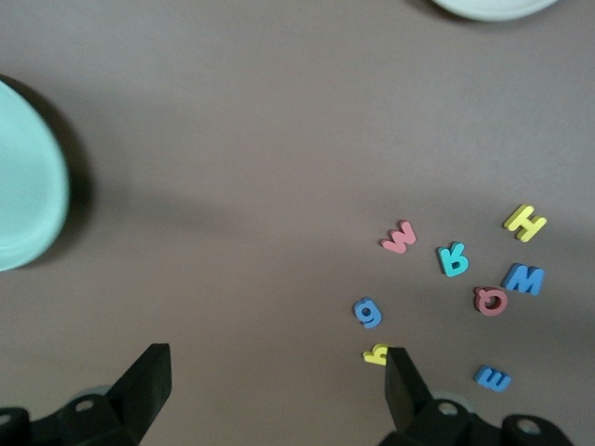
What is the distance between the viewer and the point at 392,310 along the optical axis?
41.7 centimetres

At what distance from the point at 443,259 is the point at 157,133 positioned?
0.323 metres

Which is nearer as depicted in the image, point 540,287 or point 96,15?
point 96,15

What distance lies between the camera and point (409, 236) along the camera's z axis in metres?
0.388

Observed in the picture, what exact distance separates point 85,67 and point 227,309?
10.98 inches

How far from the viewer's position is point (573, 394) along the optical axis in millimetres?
455

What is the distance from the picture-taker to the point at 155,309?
1.344ft

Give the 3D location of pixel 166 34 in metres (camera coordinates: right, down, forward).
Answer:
(-0.119, -0.172, 0.334)

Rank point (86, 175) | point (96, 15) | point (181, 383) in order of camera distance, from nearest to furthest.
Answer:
point (96, 15)
point (86, 175)
point (181, 383)

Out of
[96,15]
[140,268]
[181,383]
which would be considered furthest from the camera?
[181,383]

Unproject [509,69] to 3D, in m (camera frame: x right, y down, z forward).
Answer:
(0.203, -0.147, 0.346)

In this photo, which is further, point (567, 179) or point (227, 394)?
point (227, 394)

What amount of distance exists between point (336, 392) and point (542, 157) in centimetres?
35.2

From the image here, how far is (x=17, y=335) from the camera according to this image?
0.415 metres

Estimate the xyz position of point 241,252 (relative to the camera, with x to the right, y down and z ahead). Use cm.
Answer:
(-5.9, 3.1, 39.3)

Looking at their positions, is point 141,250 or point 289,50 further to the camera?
point 141,250

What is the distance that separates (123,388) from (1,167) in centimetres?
35.2

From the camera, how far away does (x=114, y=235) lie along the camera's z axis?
0.384 m

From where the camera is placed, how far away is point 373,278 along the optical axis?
405 mm

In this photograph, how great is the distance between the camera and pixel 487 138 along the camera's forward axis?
364 mm

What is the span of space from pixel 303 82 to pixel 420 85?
0.368ft

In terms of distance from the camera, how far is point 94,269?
1.295 ft

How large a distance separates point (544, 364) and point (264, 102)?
1.487ft
